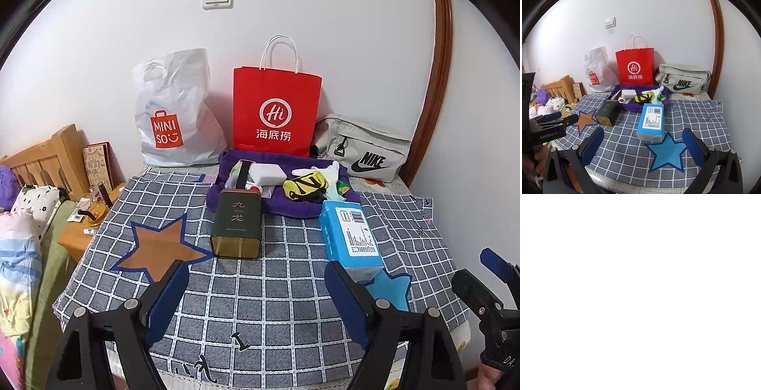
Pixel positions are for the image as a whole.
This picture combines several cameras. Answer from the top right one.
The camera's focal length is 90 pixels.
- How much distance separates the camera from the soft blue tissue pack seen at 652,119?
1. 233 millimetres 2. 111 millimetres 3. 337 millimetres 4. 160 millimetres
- 3
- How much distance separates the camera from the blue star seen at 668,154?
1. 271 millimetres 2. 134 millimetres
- 1
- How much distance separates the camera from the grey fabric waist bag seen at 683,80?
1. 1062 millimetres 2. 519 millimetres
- 2
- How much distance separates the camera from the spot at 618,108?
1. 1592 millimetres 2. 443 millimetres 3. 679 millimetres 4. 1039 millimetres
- 2
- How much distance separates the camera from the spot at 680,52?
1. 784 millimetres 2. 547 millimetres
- 2
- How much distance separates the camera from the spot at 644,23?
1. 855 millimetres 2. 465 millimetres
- 2
